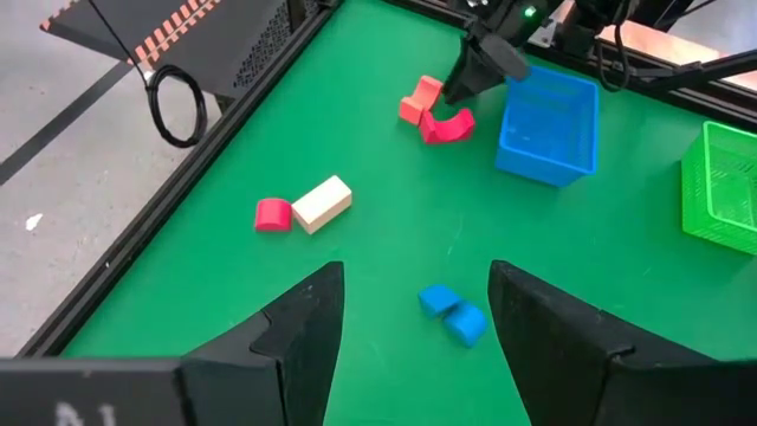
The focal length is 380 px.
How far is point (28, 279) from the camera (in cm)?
116.4
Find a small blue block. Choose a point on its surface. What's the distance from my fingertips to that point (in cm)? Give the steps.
Where the fingertips would meet: pixel (417, 283), depth ≈ 11.0 cm
Small blue block: pixel (466, 320), depth ≈ 37.2 cm
Forward = object depth - fingertip depth = 37.2 - 11.0 = 26.2 cm
Right of the fingertips ≈ 7.3 cm
Down from the fingertips ≈ 8.2 cm
Straight-line distance = √(forward² + right² + down²) = √(26.2² + 7.3² + 8.2²) = 28.4 cm
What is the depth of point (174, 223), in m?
0.412
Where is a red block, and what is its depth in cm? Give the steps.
Pixel: (275, 207)
Opposite edges: (256, 214), (291, 214)
Size in pixels = 291 - 256 = 35 px
Actual size ≈ 3.7 cm
Distance from the camera = focal length · actual size / size in pixels = 380 · 3.7 / 35 = 40.2 cm
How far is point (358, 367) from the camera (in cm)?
36.1
